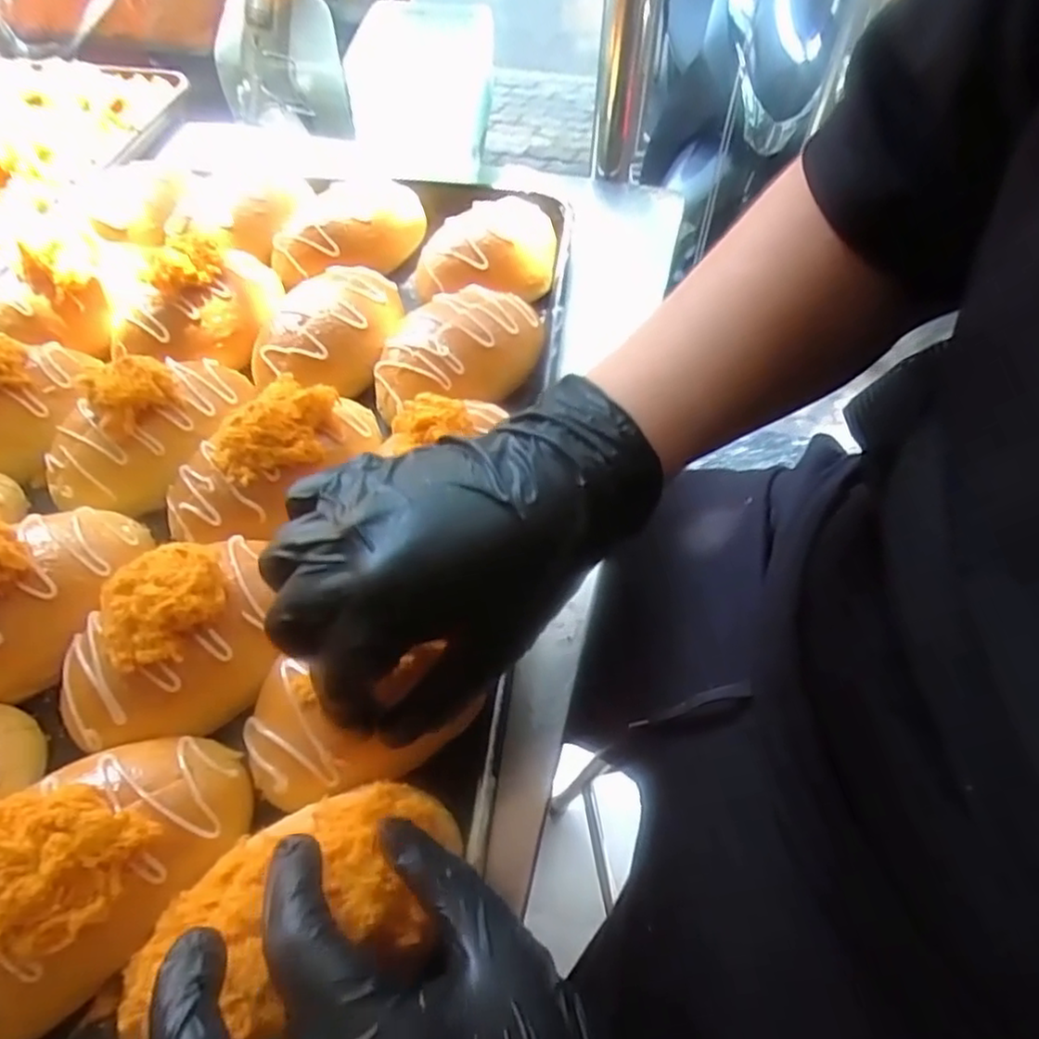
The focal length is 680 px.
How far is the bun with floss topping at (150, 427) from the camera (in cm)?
39.7
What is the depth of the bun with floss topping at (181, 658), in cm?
31.4
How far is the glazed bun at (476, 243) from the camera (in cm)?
50.9
